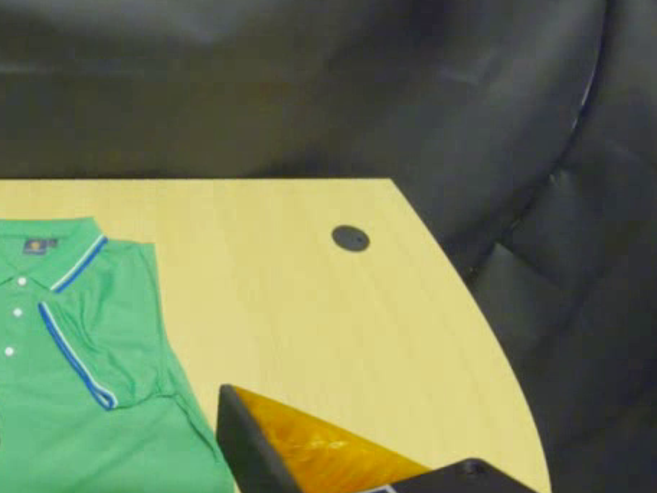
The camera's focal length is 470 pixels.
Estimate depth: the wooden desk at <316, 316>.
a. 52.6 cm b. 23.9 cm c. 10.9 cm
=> a
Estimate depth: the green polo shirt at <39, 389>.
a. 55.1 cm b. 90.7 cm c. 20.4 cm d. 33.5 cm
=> d
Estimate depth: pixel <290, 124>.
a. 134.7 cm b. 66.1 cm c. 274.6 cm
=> b
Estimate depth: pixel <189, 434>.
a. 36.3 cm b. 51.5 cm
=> a
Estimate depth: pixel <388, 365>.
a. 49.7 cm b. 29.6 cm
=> a
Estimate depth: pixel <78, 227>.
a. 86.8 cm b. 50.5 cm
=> b
